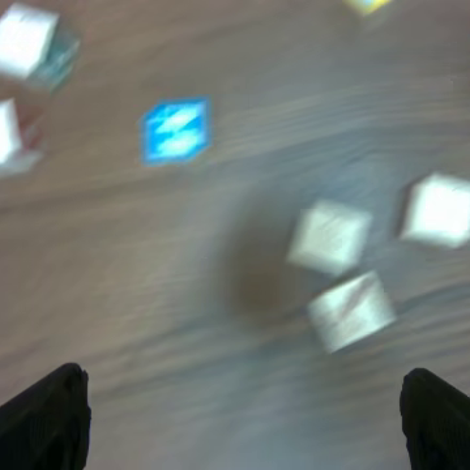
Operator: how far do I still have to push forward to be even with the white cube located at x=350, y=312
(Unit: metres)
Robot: Approx. 0.116 m
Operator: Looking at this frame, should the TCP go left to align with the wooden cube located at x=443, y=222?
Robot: No
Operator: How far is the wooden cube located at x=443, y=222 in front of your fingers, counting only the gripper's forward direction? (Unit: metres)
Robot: Approx. 0.133 m
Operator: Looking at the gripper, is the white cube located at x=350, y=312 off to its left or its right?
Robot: Right
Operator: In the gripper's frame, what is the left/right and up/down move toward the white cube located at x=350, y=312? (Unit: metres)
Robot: 0.050 m right / 0.061 m down
